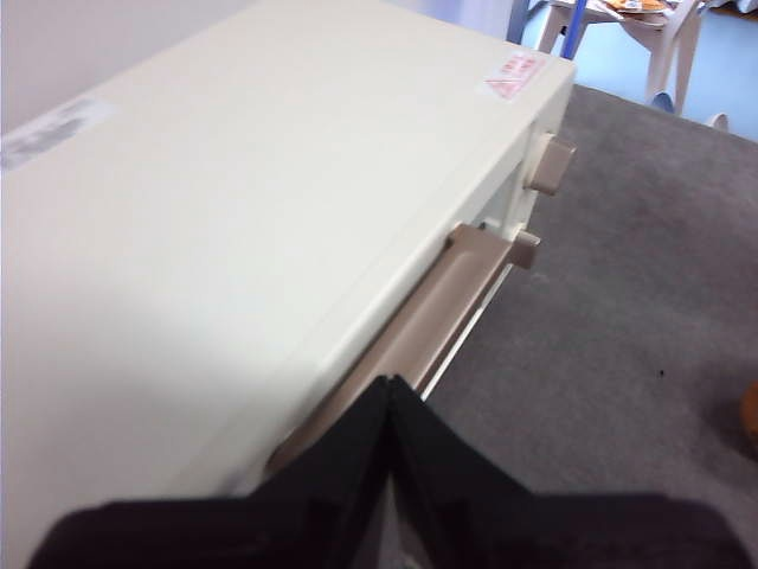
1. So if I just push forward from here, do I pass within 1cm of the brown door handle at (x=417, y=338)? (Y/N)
N
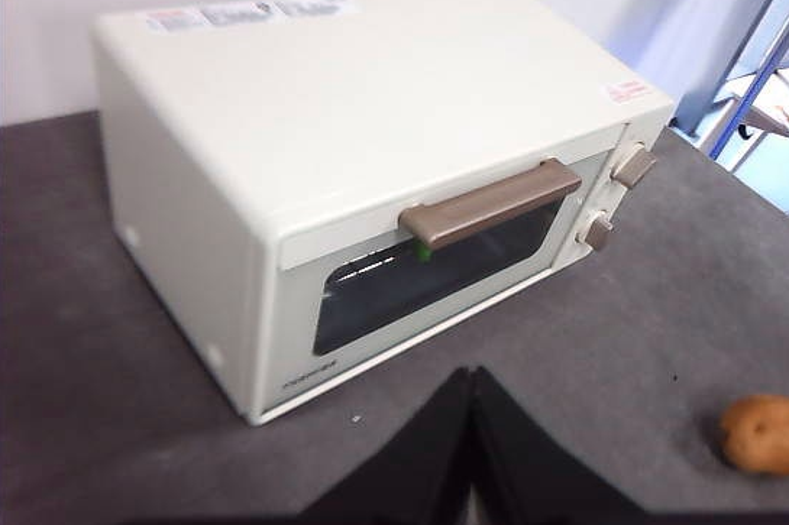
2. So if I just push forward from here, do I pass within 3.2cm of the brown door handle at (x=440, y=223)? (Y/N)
N
